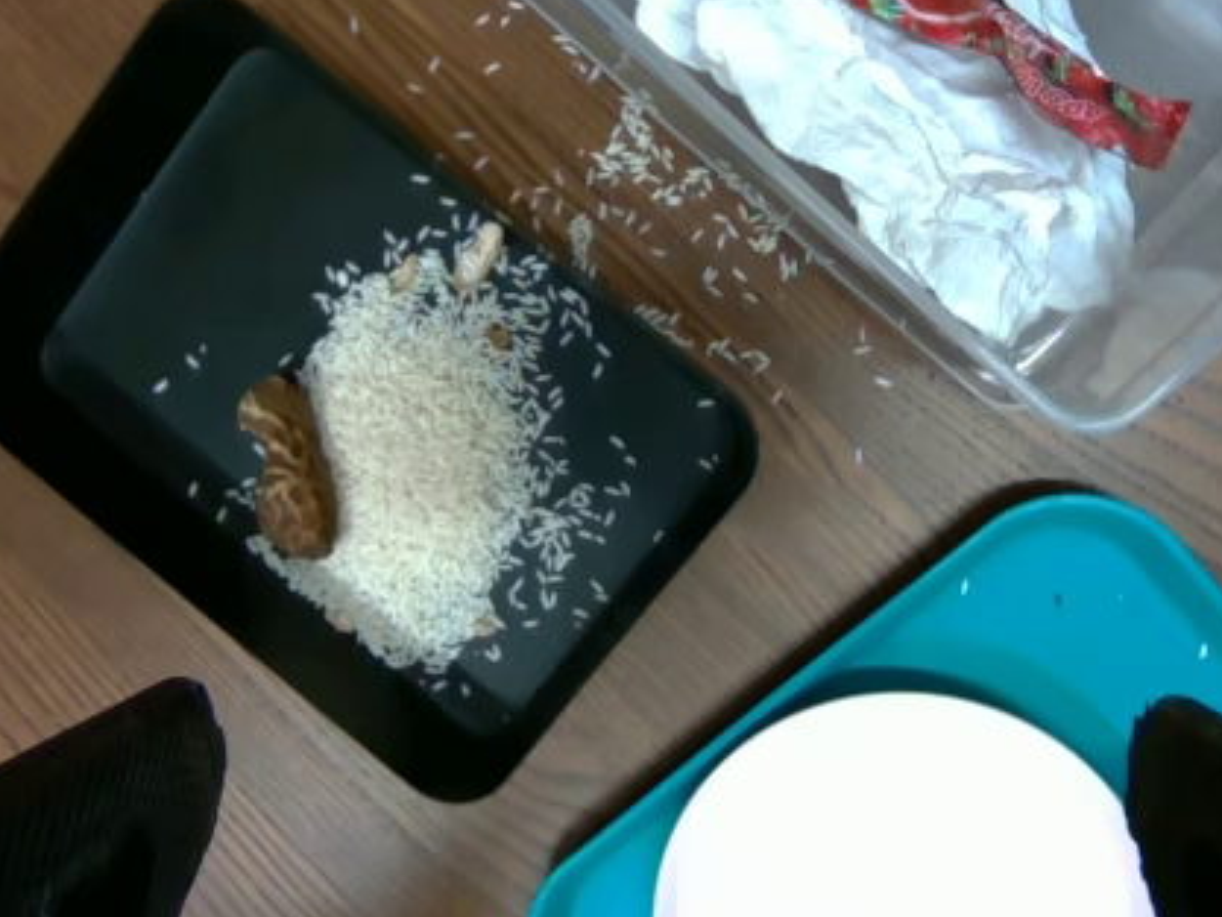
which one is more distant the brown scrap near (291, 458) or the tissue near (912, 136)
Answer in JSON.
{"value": "brown scrap"}
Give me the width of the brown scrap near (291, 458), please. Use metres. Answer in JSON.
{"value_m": 0.025}
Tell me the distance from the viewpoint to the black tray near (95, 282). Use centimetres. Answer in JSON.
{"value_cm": 38.1}
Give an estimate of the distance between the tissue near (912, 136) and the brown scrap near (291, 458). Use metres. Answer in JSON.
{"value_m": 0.252}
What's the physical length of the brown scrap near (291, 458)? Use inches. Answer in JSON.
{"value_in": 2.8}
